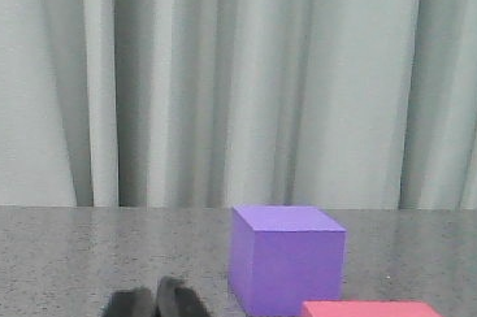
How wide must the gripper open to fit around the purple cube @ (287, 257), in inches? A rough figure will do. Return JSON.
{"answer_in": 3}
